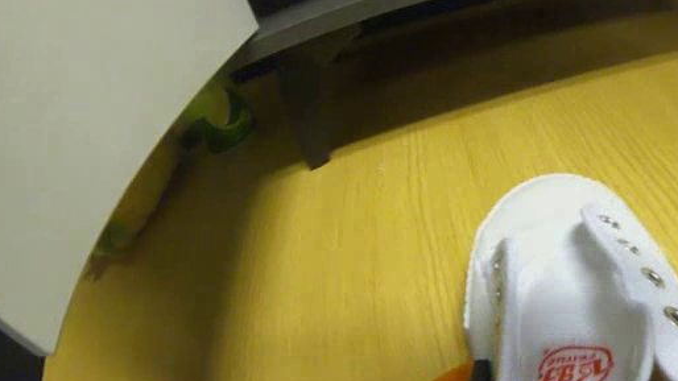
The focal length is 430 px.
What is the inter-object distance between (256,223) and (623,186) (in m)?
0.260

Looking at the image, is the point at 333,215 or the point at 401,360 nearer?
the point at 401,360

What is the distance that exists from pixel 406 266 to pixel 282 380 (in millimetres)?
103

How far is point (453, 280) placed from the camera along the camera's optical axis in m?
0.208

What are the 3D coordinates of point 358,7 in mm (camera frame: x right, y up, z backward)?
(3, 125, -239)

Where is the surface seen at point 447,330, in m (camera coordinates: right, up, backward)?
(0.048, -0.077, -0.188)

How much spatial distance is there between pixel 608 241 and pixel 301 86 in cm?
24.8

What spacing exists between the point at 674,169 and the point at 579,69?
15.4cm

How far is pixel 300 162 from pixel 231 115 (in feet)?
0.416

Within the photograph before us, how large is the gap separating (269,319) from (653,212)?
0.232 meters

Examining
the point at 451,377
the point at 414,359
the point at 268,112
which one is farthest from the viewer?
the point at 268,112

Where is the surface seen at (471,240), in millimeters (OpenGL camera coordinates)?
(72, -32, -221)

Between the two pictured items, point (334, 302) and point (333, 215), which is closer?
point (334, 302)

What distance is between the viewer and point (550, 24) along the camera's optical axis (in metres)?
0.375

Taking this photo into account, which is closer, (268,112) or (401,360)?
(401,360)

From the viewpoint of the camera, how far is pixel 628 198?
18.7 cm

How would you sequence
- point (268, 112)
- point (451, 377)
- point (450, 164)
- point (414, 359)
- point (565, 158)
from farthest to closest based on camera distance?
point (268, 112), point (450, 164), point (565, 158), point (414, 359), point (451, 377)

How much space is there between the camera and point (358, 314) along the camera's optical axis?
22.1 centimetres

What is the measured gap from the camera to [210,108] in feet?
1.396

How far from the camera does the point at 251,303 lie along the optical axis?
0.266 metres

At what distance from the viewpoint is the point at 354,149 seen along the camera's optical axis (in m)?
0.343

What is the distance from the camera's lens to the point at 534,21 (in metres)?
0.394

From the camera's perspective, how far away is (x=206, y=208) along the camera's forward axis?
1.253ft
